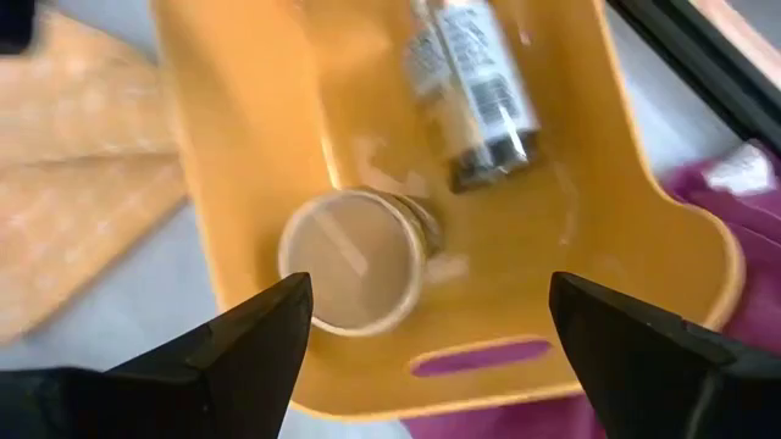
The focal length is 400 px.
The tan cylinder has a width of 6 cm.
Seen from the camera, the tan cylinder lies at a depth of 15 cm.
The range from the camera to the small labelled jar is 19 cm.
